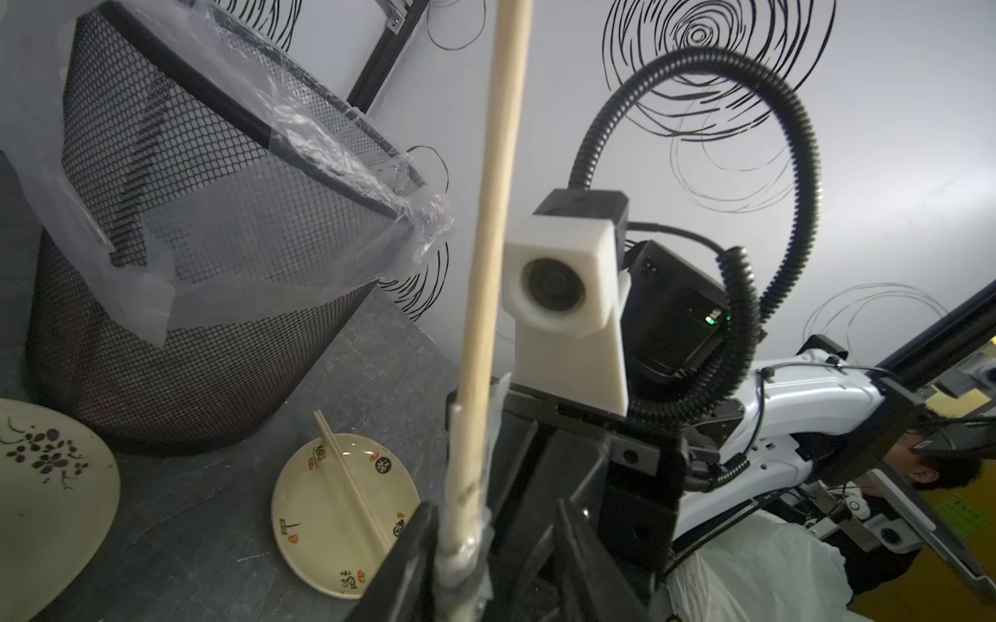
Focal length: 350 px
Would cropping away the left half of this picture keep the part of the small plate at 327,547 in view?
no

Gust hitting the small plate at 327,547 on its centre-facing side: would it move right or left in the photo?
left

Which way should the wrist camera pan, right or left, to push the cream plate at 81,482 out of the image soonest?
right

